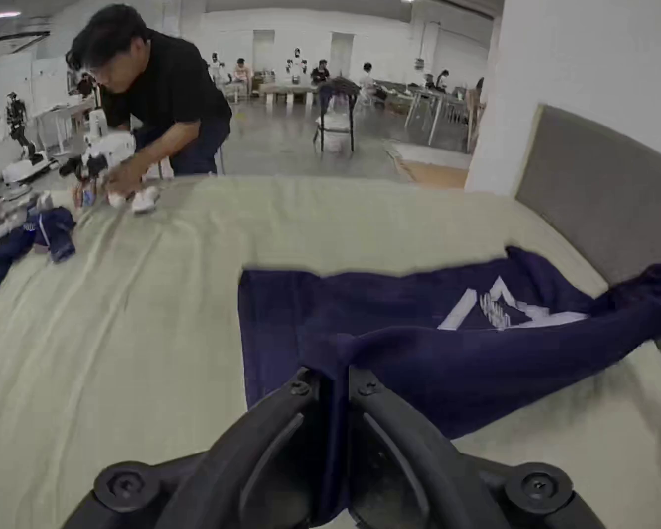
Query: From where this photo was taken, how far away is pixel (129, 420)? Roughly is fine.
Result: Roughly 0.24 m.
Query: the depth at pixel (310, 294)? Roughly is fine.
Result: Roughly 0.42 m.
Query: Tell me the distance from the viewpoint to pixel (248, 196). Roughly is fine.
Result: Roughly 0.69 m.
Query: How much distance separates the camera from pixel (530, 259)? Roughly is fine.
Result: Roughly 0.51 m.
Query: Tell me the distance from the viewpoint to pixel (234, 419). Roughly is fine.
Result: Roughly 0.27 m.
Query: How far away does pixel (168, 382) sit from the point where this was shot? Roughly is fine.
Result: Roughly 0.29 m.
